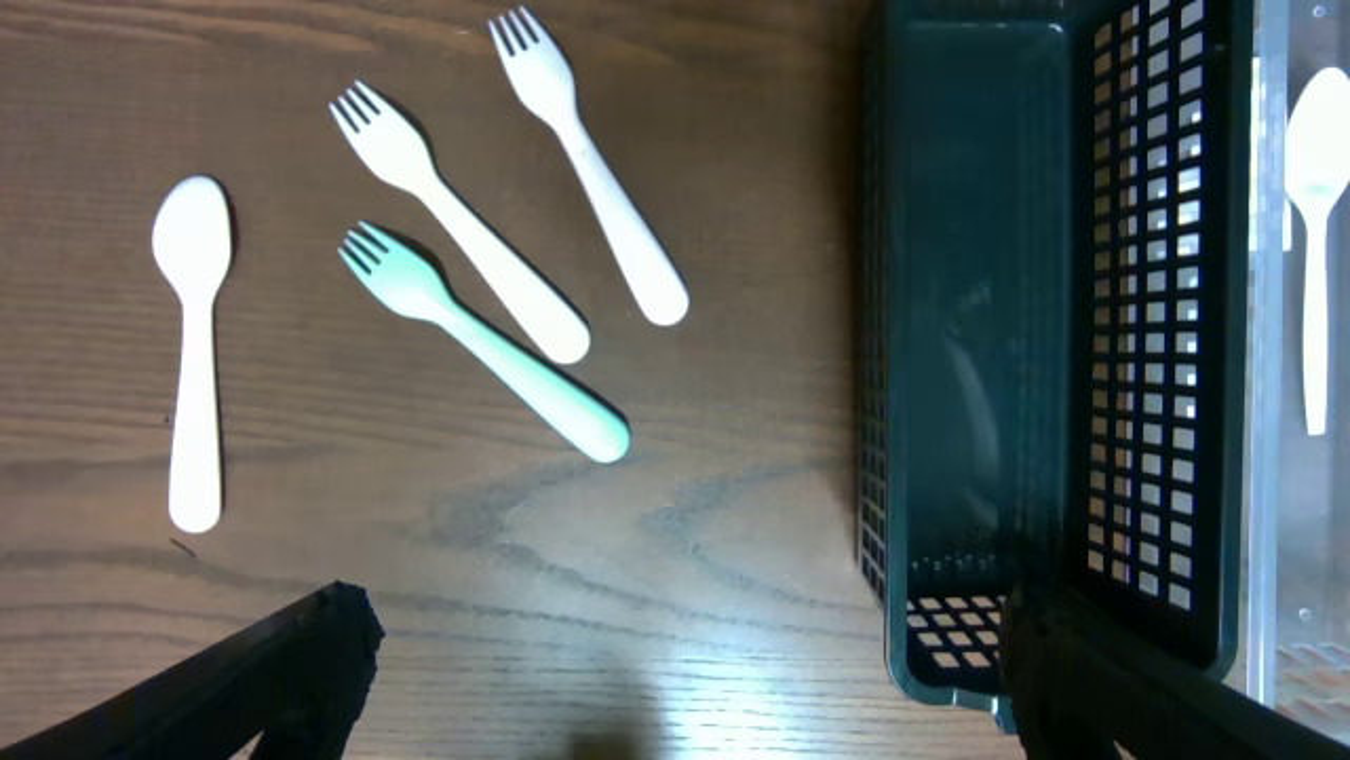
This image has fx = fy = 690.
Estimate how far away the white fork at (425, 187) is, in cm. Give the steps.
True size ≈ 15.9 cm
Edge pixels: (344, 94), (578, 360)
Size in the image = √((578 − 344)² + (360 − 94)²) = 354 px
Distance from the camera = focal length × true size ÷ size in the image = 690 × 15.9 ÷ 354 = 31.0 cm
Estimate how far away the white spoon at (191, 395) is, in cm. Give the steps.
True size ≈ 16.0 cm
Edge pixels: (191, 178), (191, 530)
Size in the image = 530 − 178 = 352 px
Distance from the camera = focal length × true size ÷ size in the image = 690 × 16.0 ÷ 352 = 31.4 cm
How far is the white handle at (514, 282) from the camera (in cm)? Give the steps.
True size ≈ 10.3 cm
Edge pixels: (428, 187), (581, 356)
Size in the image = √((581 − 428)² + (356 − 187)²) = 228 px
Distance from the camera = focal length × true size ÷ size in the image = 690 × 10.3 ÷ 228 = 31.2 cm
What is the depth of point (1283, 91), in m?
0.316
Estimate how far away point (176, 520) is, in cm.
31.2
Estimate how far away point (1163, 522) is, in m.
0.266
